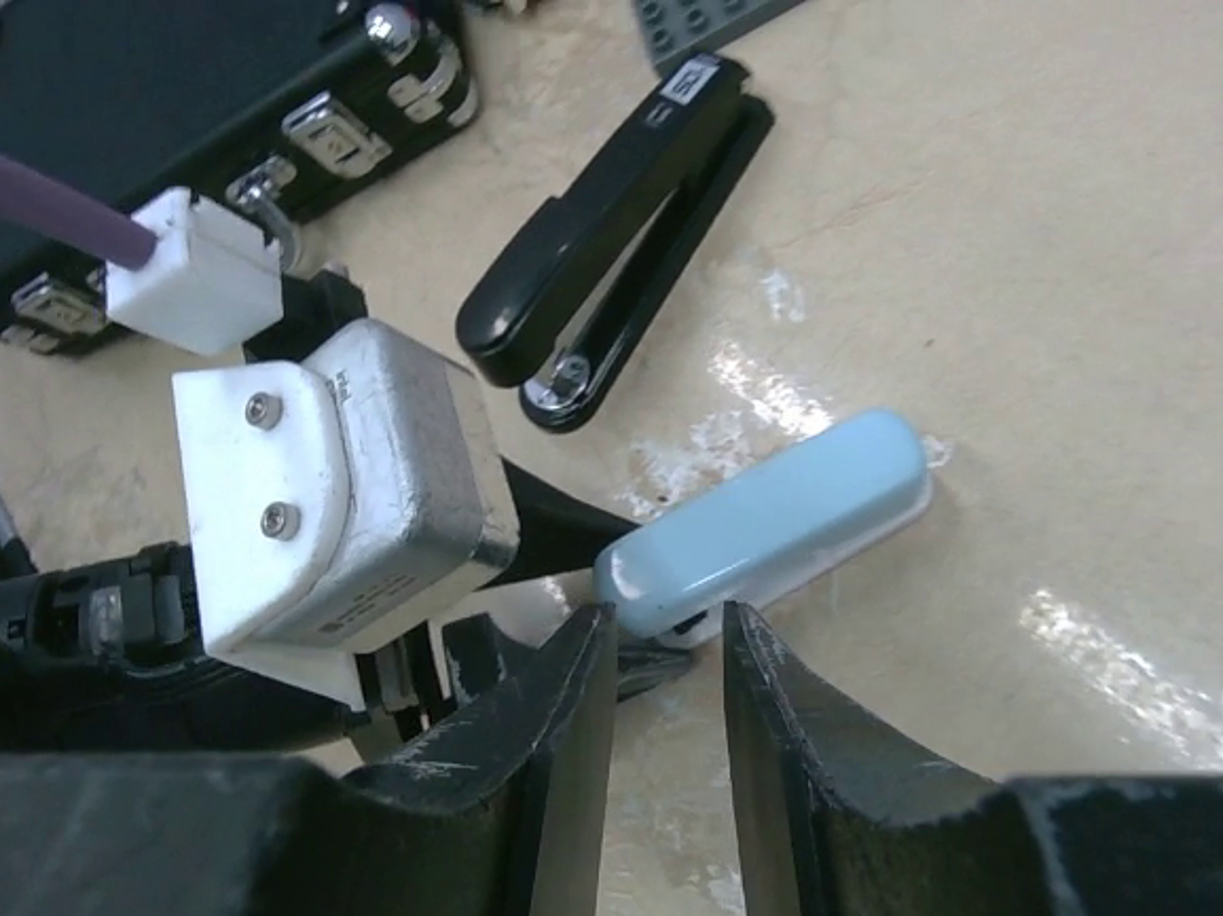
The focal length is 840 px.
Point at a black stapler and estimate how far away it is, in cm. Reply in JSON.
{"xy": [555, 318], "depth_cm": 28.7}
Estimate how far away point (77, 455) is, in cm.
45.1
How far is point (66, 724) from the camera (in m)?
0.173
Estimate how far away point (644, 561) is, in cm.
24.5
